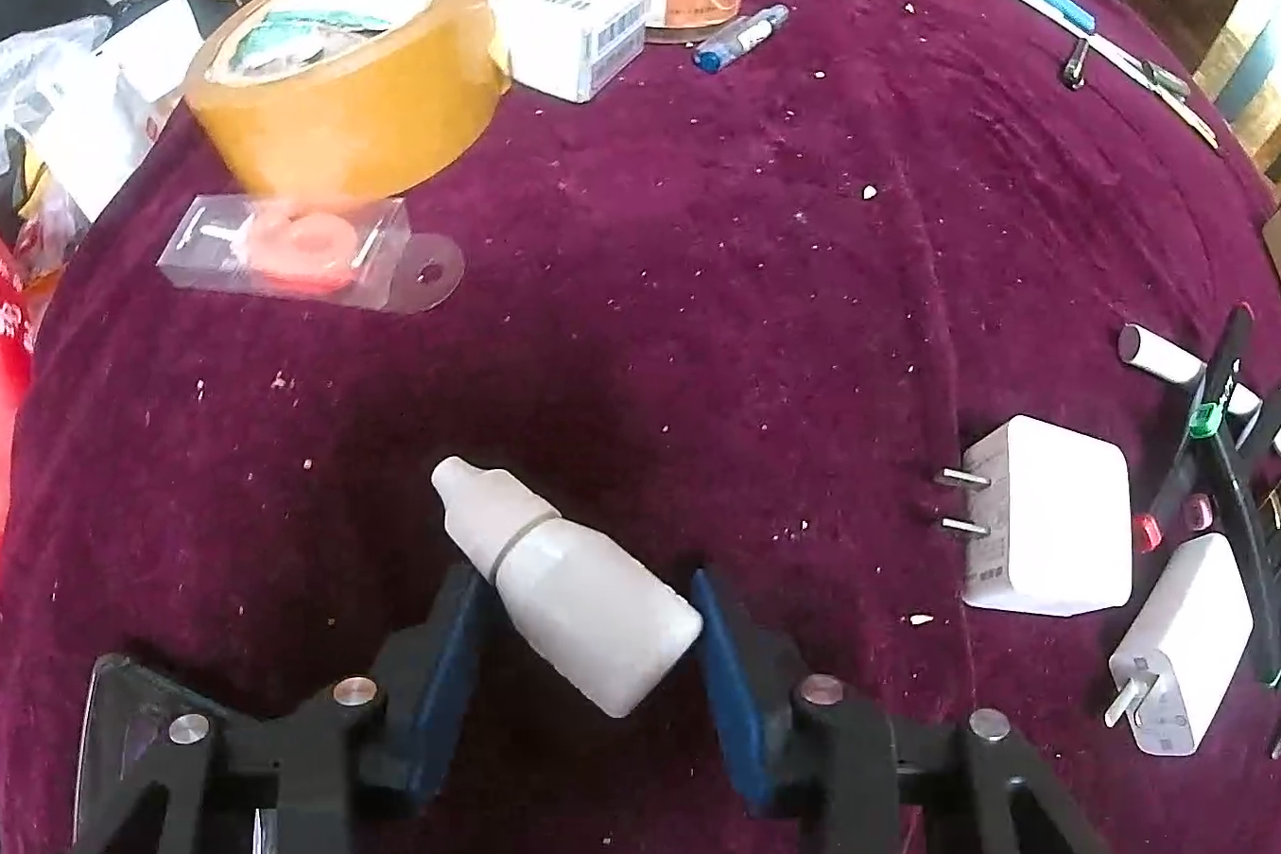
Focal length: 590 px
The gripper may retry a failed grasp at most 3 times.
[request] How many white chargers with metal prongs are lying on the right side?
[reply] There are two white chargers.
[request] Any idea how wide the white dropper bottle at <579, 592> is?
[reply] around 2.3 centimeters
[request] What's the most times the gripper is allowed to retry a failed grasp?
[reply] It may retry at most 3 times.
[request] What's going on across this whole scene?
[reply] A dark gripper reaches in from the bottom edge, with a white squeeze bottle between its fingers. Around it on a velvety purple cloth are a big roll of yellow tape, a clear package with something reddish inside, white plug adapters and a blue-capped pen or marker. Small pale crumbs dot the cloth, and more clutter sits around the edges.
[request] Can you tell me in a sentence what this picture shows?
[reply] A gripper with blue-lined fingers is positioned around a small white dropper bottle above a purple cloth scattered with everyday items.
